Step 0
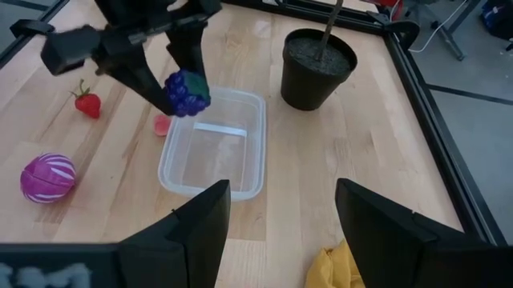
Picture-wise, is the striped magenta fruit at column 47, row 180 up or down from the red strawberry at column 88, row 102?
Down.
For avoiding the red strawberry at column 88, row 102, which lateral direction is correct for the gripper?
Right.
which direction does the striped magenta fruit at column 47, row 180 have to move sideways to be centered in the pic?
Right.
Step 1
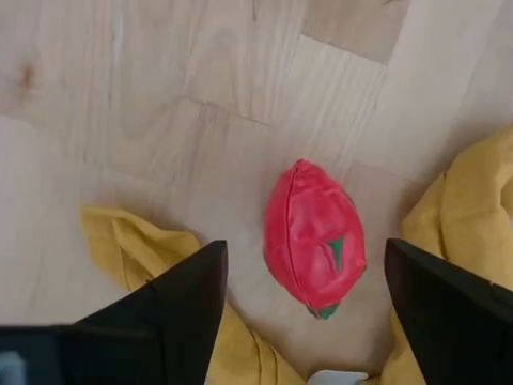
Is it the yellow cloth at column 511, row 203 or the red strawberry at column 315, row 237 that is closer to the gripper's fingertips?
The red strawberry.
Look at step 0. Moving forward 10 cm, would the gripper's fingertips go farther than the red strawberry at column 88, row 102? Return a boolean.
False
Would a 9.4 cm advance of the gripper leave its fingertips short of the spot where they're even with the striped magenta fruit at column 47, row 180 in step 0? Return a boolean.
True
